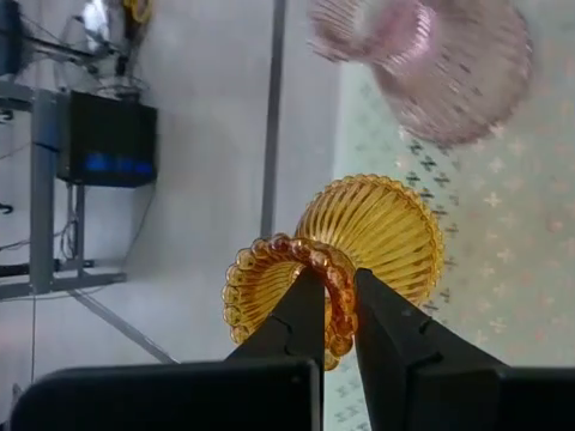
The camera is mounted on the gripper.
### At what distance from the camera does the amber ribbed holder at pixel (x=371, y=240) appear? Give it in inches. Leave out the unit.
4.8

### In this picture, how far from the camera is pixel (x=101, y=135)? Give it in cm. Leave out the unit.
207.9

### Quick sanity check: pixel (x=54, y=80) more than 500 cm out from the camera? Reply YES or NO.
NO

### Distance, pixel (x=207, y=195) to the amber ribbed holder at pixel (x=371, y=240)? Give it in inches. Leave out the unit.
74.4

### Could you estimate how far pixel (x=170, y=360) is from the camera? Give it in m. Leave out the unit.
2.213

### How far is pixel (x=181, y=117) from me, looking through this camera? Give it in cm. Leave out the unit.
211.7

